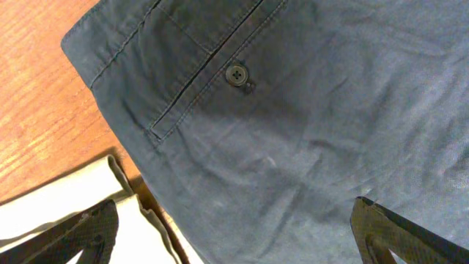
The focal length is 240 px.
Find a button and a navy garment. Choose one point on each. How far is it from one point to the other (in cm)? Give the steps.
Button: at (237, 70), depth ≈ 16.5 cm
Navy garment: at (259, 158), depth ≈ 16.6 cm
Difference in the image plane ≈ 6.3 cm
Depth difference = 16.6 - 16.5 = 0.1 cm
Total distance = √(difference in the image plane² + depth difference²) = √(6.3² + 0.1²) = 6.3 cm
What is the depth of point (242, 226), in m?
0.17
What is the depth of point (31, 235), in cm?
19.6
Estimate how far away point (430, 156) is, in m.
0.15
